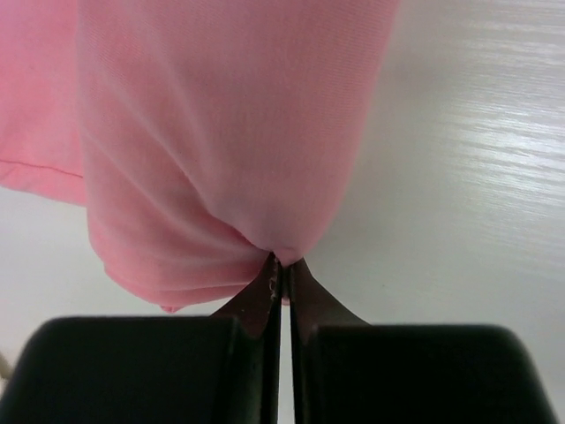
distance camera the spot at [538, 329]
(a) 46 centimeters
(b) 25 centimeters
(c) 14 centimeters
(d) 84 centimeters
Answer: (c) 14 centimeters
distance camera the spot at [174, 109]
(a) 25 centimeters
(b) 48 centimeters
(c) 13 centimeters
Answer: (c) 13 centimeters
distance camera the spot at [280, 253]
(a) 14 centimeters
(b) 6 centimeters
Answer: (a) 14 centimeters
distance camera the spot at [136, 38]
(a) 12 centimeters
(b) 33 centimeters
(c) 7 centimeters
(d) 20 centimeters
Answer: (a) 12 centimeters
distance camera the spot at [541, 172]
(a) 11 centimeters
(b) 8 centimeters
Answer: (a) 11 centimeters
